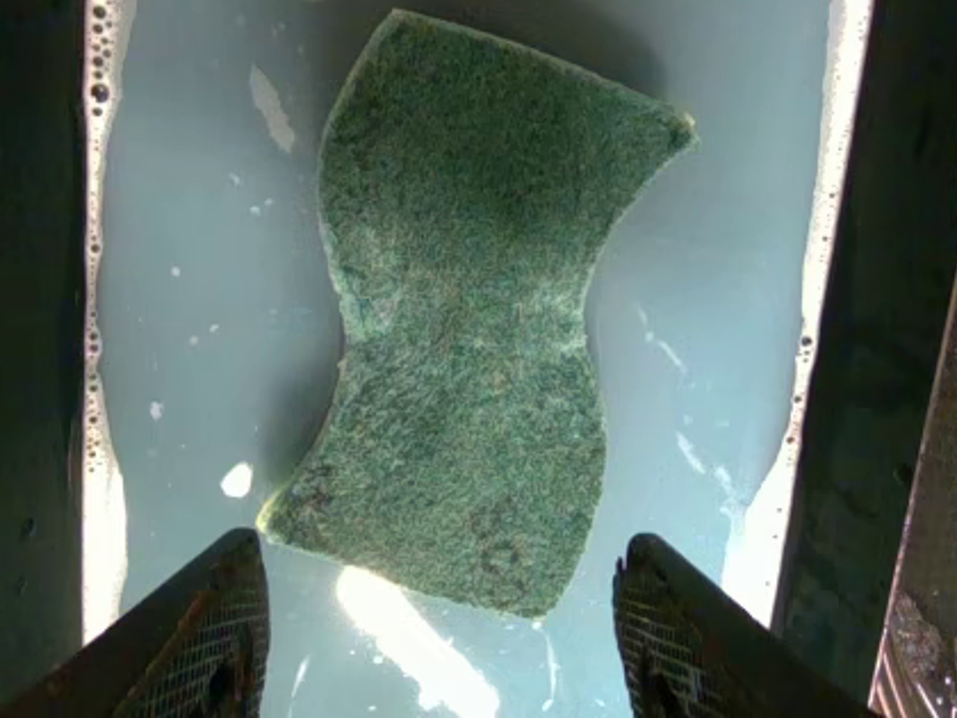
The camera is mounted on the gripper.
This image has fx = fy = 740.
From where the fingers are now, what move reaches the green sponge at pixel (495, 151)? Give all three directions. Answer in inches. Round it. -> In the tool frame, the green sponge is offset from the fingertips by 0 inches to the right, 1 inch up and 3 inches forward.
